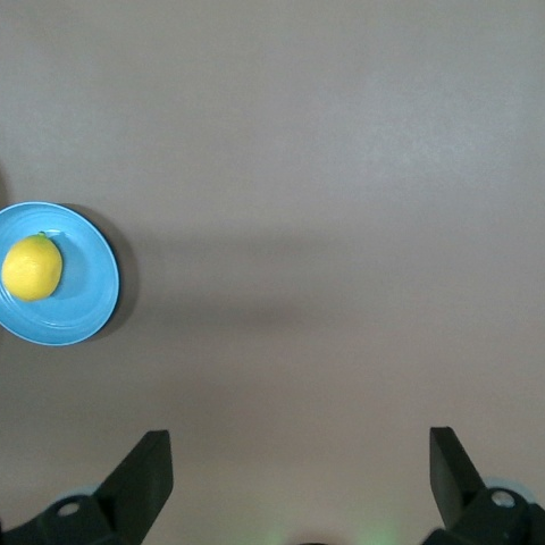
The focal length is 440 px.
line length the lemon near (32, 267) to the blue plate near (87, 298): 7.9 centimetres.
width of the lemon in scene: 8.0 centimetres.
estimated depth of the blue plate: 59.9 centimetres.
